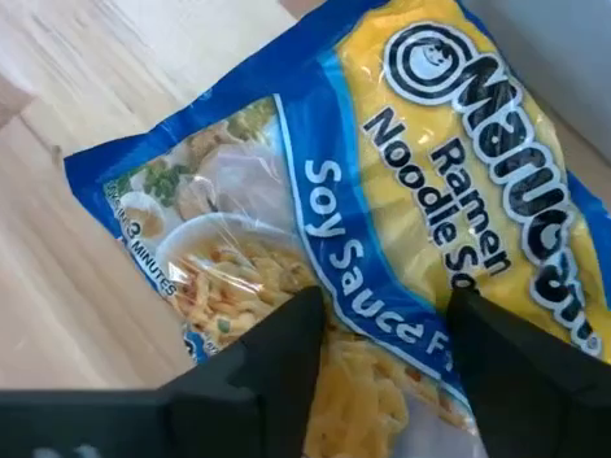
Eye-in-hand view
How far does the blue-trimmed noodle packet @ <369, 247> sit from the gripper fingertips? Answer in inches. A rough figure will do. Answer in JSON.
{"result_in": 1}

